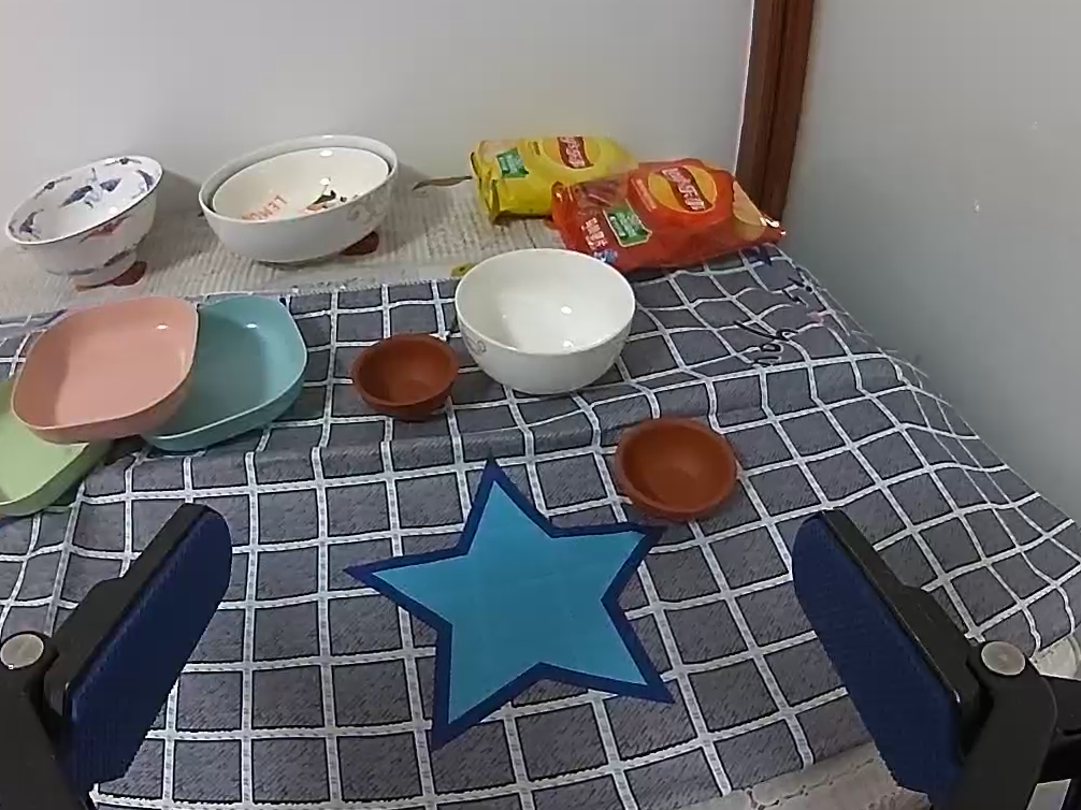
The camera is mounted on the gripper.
Query: Give me the range from the camera to the green plate at x=18, y=475.
Result: About 37.7 centimetres.
Query: What's the length of the vector from the pink plate at x=109, y=373 to the white bowl at x=544, y=320?
Result: About 33.2 centimetres.
Query: How wide is the white bowl at x=544, y=320, so I know how far to open the claw?
Result: About 11.9 centimetres.
Query: How far away does the teal plate at x=251, y=359 sit from the point where this was shot?
Result: About 48.8 centimetres.
